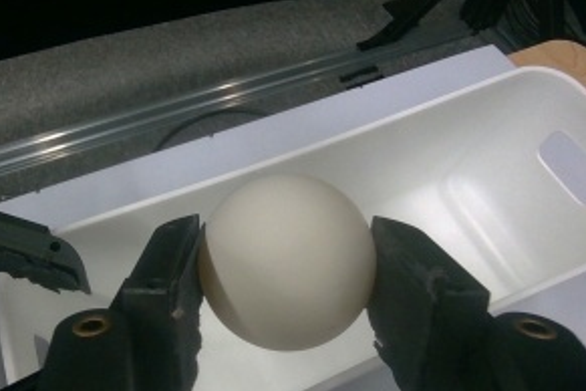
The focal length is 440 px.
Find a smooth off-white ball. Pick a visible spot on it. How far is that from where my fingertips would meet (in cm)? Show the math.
Where the fingertips would meet: at (275, 262), depth: about 11.2 cm
Smooth off-white ball: at (288, 271), depth: about 8.8 cm
Ahead = object depth - fingertip depth = 8.8 - 11.2 = -2.4 cm
Right of the fingertips: about 0.1 cm
Down from the fingertips: about 0.0 cm
Total distance = sqrt(ahead^2 + right^2 + down^2) = sqrt((-2.4)^2 + 0.1^2 + 0.0^2) = 2.4 cm
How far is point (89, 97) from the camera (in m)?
1.17
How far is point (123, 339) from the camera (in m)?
0.07
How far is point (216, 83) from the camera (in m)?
1.19
